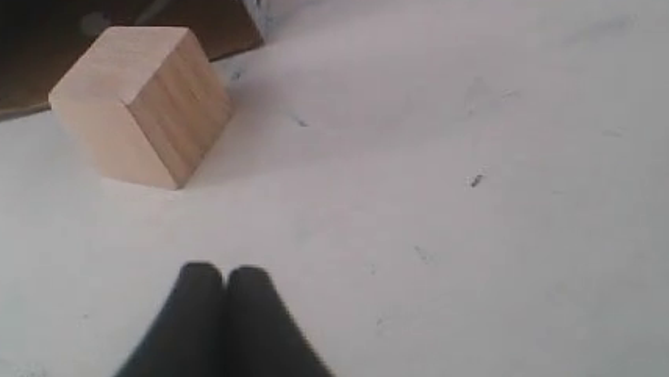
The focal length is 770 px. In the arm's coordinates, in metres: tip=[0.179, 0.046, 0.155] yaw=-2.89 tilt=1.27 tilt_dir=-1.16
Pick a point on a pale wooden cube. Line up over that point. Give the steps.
Pale wooden cube: pixel (144, 104)
Where the gripper would land: below the picture
Error right in the picture ~ -0.091 m
Error up in the picture ~ 0.217 m
Picture right, in the arm's axes = (cos(yaw), sin(yaw)) = (cos(-2.89), sin(-2.89)) = (-0.969, -0.249)
Picture up, in the arm's axes = (-sin(yaw), cos(yaw)) = (0.249, -0.969)
Move = error right * picture right + error up * picture up = -0.091 * (-0.969, -0.249) + 0.217 * (0.249, -0.969) = (0.142, -0.188) m
Target = tip + move = (0.179, 0.046) + (0.142, -0.188) = (0.321, -0.142) m
Distance to move = sqrt(0.142**2 + (-0.188)**2) = 0.236 m
Lined up to begin with (within 0.02 m)? 0.236 >= 0.02, so no
